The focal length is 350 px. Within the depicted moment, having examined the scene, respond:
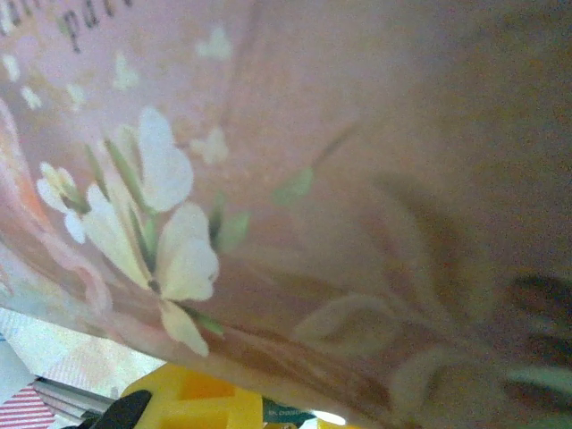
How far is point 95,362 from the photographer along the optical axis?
1.195 feet

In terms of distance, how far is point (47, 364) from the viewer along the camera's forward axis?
0.482 meters

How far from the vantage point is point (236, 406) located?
5.9 centimetres

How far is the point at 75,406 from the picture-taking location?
1.659 feet

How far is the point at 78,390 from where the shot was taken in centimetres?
45.5

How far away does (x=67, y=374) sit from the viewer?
1.477ft
